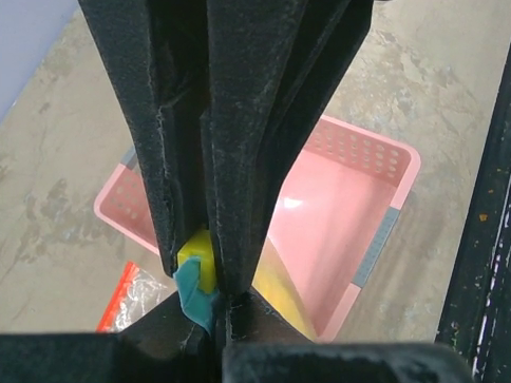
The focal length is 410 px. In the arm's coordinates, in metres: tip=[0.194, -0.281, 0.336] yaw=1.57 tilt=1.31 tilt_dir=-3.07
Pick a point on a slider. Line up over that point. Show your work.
Slider: pixel (197, 252)
Going straight down, the gripper lands at: (316, 350)
Error right in the picture ≈ 0.013 m (as if seen from straight overhead; perspective puts the point's pixel left of the landing spot)
Error up in the picture ≈ -0.016 m (as if seen from straight overhead; perspective puts the point's pixel above the landing spot)
Picture right, in the arm's axes = (cos(yaw), sin(yaw)) = (cos(1.57), sin(1.57)) = (0.001, 1.000)
Picture up, in the arm's axes = (-sin(yaw), cos(yaw)) = (-1.000, 0.001)
Move = error right × picture right + error up × picture up = 0.013 × (0.001, 1.000) + (-0.016) × (-1.000, 0.001) = (0.016, 0.013) m
Target = tip + move = (0.194, -0.281) + (0.016, 0.013) = (0.210, -0.268) m
Distance to move = √(0.016² + 0.013²) = 0.021 m
Lined up already (within 0.02 m)? 0.021 ≥ 0.02, so no
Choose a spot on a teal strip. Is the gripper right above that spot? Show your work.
Teal strip: pixel (191, 292)
Going straight down, the gripper lands at: (316, 350)
Error right in the picture ≈ 0.011 m (as if seen from straight overhead; perspective puts the point's pixel left of the landing spot)
Error up in the picture ≈ -0.024 m (as if seen from straight overhead; perspective puts the point's pixel above the landing spot)
Picture right, in the arm's axes = (cos(yaw), sin(yaw)) = (cos(1.57), sin(1.57)) = (0.001, 1.000)
Picture up, in the arm's axes = (-sin(yaw), cos(yaw)) = (-1.000, 0.001)
Move = error right × picture right + error up × picture up = 0.011 × (0.001, 1.000) + (-0.024) × (-1.000, 0.001) = (0.024, 0.011) m
Target = tip + move = (0.194, -0.281) + (0.024, 0.011) = (0.218, -0.270) m
Distance to move = √(0.024² + 0.011²) = 0.026 m
Lined up (within 0.02 m)? 0.026 ≥ 0.02, so no
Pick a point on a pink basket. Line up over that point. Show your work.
Pink basket: pixel (371, 151)
Going straight down, the gripper lands at: (316, 350)
Error right in the picture ≈ 0.079 m
Error up in the picture ≈ 0.187 m
Picture right, in the arm's axes = (cos(yaw), sin(yaw)) = (cos(1.57), sin(1.57)) = (0.001, 1.000)
Picture up, in the arm's axes = (-sin(yaw), cos(yaw)) = (-1.000, 0.001)
Move = error right × picture right + error up × picture up = 0.079 × (0.001, 1.000) + 0.187 × (-1.000, 0.001) = (-0.187, 0.079) m
Target = tip + move = (0.194, -0.281) + (-0.187, 0.079) = (0.007, -0.202) m
Distance to move = √((-0.187)² + 0.079²) = 0.203 m
Lined up already (within 0.02 m)? 0.203 ≥ 0.02, so no
